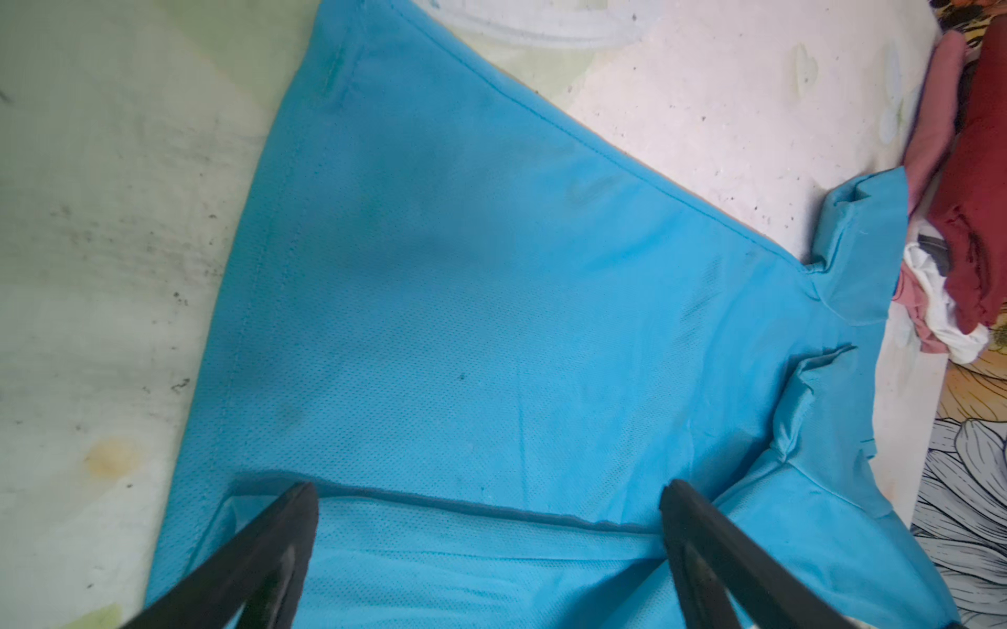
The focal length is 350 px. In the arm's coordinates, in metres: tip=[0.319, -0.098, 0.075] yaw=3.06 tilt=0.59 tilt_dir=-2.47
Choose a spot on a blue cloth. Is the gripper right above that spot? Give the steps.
Blue cloth: pixel (505, 337)
Going straight down, the gripper lands at: (423, 422)
Gap right in the image ≈ 0.040 m
Gap up in the image ≈ 0.031 m
Image right, in the arm's axes = (cos(yaw), sin(yaw)) = (cos(3.06), sin(3.06)) = (-0.997, 0.082)
Image up, in the arm's axes = (-sin(yaw), cos(yaw)) = (-0.082, -0.997)
Move = gap right * image right + gap up * image up = 0.040 * (-0.997, 0.082) + 0.031 * (-0.082, -0.997) = (-0.042, -0.028) m
New position = tip + move = (0.319, -0.098) + (-0.042, -0.028) = (0.277, -0.126) m
Distance to move = sqrt((-0.042)^2 + (-0.028)^2) = 0.050 m
Lined up (within 0.02 m)? 0.050 >= 0.02, so no
